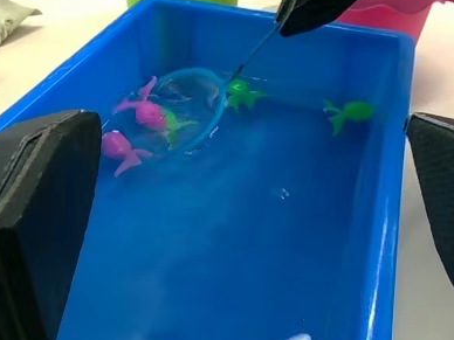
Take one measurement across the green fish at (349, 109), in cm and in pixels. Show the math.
Physical size ~ 2.7 cm
Endpoints: (329, 118), (366, 103)
Size in pixels = sqrt((366 - 329)**2 + (118 - 103)**2) = 40 px
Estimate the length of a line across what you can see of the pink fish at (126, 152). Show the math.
Physical size ~ 2.4 cm
Endpoints: (115, 131), (134, 165)
Size in pixels = sqrt((134 - 115)**2 + (165 - 131)**2) = 39 px
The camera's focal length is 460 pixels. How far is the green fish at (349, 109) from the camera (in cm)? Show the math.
Distance from the camera = focal length * physical size / size in pixels = 460 * 2.7 / 40 = 31.1 cm
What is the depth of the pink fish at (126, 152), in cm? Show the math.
Distance from the camera = focal length * physical size / size in pixels = 460 * 2.4 / 39 = 28.3 cm
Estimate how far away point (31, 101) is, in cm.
22.9
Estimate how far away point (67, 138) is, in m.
0.074
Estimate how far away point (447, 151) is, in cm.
8.3
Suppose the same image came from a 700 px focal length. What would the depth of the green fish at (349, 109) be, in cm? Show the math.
Distance from the camera = focal length * physical size / size in pixels = 700 * 2.7 / 40 = 47.3 cm
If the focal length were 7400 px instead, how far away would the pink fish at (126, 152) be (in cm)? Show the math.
Distance from the camera = focal length * physical size / size in pixels = 7400 * 2.4 / 39 = 455.4 cm
